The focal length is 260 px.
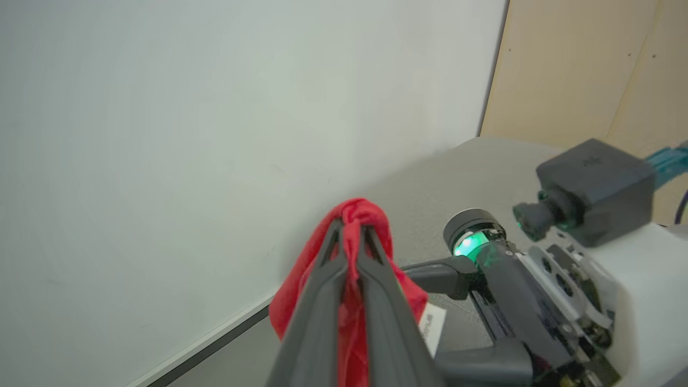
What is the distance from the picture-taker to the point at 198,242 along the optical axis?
1.807 ft

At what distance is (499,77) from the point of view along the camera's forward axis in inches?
51.36

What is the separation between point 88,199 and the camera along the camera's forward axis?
1.306 ft

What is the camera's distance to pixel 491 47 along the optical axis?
125.7 cm

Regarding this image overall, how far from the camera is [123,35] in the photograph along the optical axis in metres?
0.369

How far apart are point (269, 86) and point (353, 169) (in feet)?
1.194

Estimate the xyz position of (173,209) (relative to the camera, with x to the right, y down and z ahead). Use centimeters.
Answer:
(-32.5, 1.1, 49.6)

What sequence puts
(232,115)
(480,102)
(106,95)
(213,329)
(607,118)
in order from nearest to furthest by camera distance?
(106,95)
(232,115)
(213,329)
(607,118)
(480,102)

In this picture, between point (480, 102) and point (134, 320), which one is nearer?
point (134, 320)

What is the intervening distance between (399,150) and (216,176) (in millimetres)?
658

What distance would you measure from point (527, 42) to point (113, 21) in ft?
4.823

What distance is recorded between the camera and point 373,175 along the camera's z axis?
36.13 inches

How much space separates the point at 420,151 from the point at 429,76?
28.4cm

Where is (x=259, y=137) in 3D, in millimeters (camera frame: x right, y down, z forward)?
(-186, -146, 575)

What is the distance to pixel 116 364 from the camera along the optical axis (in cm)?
50.3

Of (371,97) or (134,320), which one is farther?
(371,97)

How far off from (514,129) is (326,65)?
1.170 m

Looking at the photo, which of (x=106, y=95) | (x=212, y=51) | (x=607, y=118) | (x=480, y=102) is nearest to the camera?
(x=106, y=95)

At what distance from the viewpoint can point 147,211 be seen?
46.4 centimetres

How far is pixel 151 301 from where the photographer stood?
51.8cm

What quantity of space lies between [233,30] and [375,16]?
404 mm

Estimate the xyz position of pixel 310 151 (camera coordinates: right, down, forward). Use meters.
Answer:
(-0.087, -0.138, 0.688)
